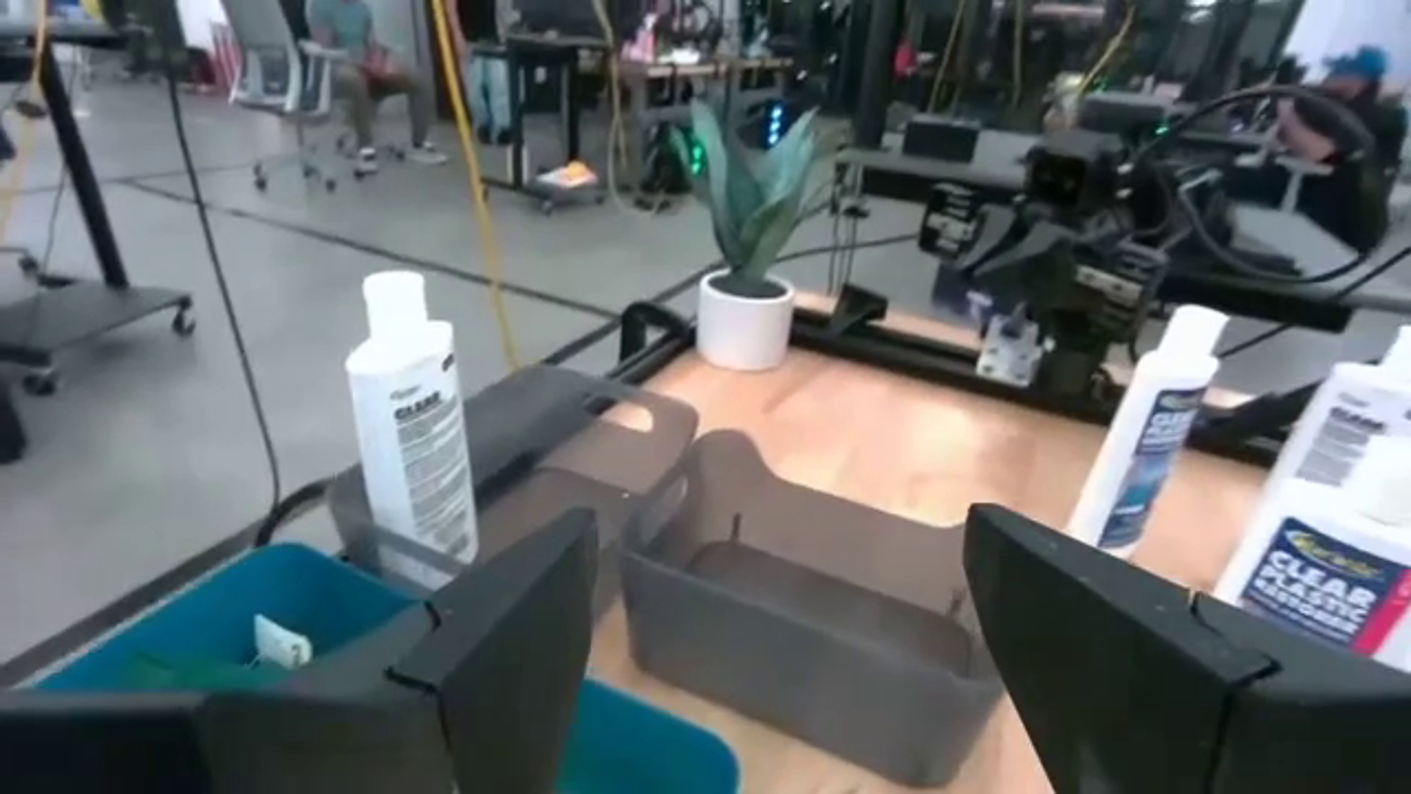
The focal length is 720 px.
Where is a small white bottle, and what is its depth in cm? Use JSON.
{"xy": [1173, 373], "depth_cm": 42.1}
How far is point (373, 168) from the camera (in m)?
4.842
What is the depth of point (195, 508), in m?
1.730
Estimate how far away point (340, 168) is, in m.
4.747
